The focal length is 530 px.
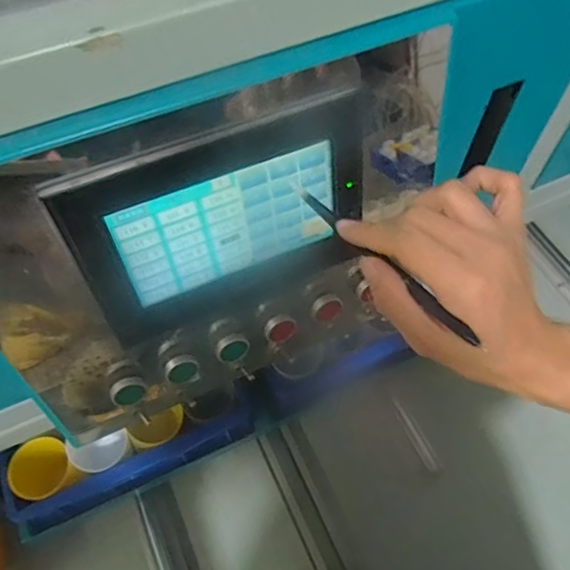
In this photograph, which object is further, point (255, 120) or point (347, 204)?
point (347, 204)

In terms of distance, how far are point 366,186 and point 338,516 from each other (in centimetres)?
45.6

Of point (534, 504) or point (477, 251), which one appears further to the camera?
point (534, 504)

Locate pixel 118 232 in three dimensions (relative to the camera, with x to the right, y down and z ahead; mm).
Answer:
(-104, -33, 334)

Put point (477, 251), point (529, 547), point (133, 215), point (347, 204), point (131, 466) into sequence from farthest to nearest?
point (529, 547) → point (131, 466) → point (347, 204) → point (133, 215) → point (477, 251)

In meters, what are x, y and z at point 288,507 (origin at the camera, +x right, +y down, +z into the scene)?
(0.004, 0.284, 0.683)

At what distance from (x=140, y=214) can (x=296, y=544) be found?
1.649 ft

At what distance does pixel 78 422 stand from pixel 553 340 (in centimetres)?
35.9

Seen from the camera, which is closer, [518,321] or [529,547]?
[518,321]

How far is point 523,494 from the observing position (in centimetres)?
71.1

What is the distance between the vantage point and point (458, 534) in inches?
25.80

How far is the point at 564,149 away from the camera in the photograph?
585 mm

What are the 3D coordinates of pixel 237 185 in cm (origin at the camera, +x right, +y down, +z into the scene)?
(-3.1, -6.5, 35.0)

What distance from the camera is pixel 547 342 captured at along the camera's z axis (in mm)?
300

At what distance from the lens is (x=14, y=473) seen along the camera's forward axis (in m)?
0.567

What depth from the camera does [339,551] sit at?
654 millimetres

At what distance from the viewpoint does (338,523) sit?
674 millimetres

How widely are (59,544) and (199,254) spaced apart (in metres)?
0.509

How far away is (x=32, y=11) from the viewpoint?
11.22 inches

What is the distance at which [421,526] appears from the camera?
661 mm

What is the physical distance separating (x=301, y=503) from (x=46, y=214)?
1.705 ft

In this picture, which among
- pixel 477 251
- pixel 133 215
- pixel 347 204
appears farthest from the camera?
pixel 347 204

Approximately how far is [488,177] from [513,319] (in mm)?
81
